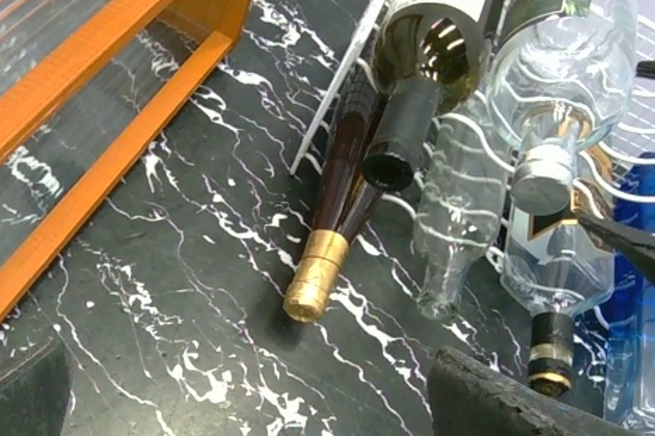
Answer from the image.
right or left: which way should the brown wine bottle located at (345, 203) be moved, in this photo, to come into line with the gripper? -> left
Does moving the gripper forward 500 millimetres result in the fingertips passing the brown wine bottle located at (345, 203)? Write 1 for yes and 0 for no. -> 1
